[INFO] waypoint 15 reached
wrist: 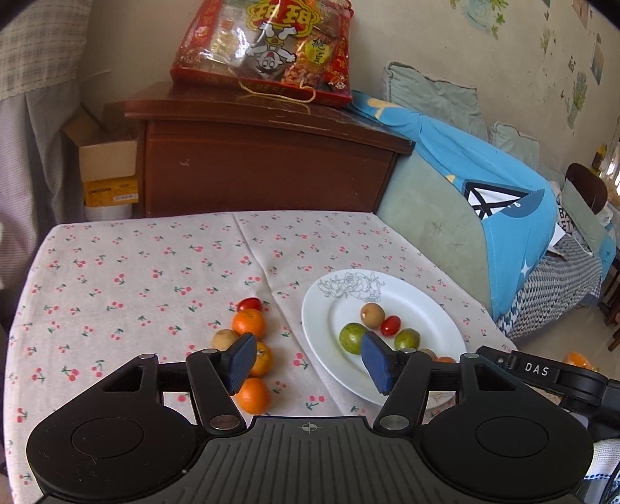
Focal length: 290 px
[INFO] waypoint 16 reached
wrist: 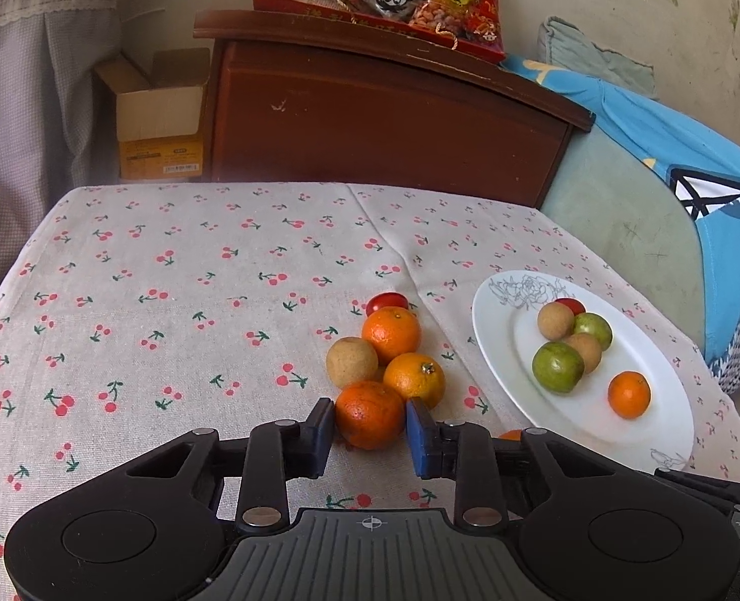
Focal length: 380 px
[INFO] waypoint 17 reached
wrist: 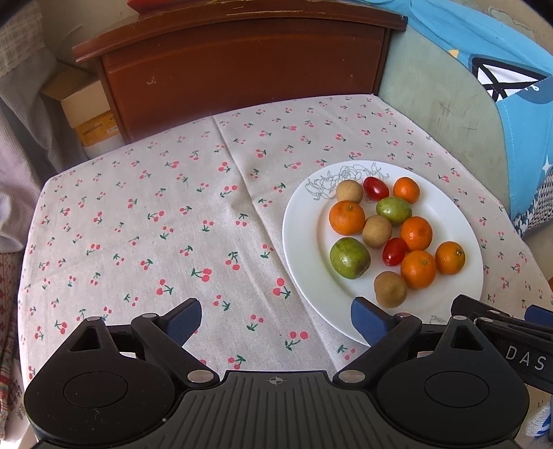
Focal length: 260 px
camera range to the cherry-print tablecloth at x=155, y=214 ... 9.4 inches
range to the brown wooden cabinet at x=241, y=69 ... 11.9 inches
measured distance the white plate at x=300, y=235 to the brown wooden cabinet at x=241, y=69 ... 10.2 inches
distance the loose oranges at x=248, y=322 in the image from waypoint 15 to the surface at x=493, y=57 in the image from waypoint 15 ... 52.0 inches
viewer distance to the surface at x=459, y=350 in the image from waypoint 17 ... 2.4 inches
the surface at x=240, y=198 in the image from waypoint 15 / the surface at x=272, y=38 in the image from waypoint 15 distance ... 13.4 inches
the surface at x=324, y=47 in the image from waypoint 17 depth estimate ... 11.9 inches
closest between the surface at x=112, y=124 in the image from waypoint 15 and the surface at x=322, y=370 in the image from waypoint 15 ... the surface at x=322, y=370 in the image from waypoint 15
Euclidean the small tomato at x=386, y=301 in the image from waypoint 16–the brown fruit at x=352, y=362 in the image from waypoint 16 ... 2.3 inches
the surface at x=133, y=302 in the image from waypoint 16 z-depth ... 7.4 inches
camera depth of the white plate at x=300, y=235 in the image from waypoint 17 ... 8.5 inches
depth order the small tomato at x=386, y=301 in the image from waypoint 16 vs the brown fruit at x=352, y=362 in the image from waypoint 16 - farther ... the small tomato
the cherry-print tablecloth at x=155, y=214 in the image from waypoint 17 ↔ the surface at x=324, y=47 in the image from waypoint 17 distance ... 13.0 inches
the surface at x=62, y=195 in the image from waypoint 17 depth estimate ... 10.0 inches
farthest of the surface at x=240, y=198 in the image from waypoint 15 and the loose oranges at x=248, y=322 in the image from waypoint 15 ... the surface at x=240, y=198 in the image from waypoint 15
